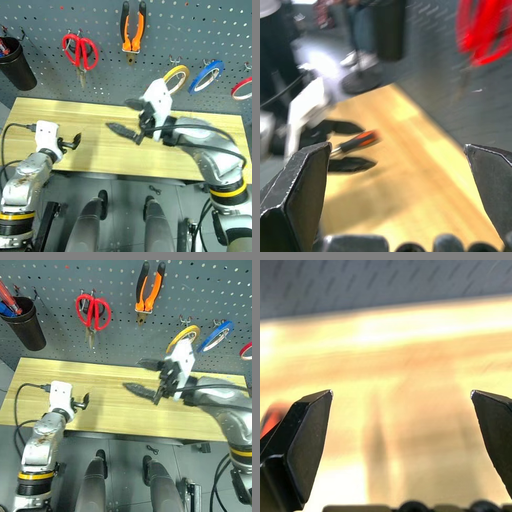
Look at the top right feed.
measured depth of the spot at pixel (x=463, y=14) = 29.5cm
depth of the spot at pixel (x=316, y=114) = 25.5cm
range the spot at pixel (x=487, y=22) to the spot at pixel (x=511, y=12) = 2.7cm
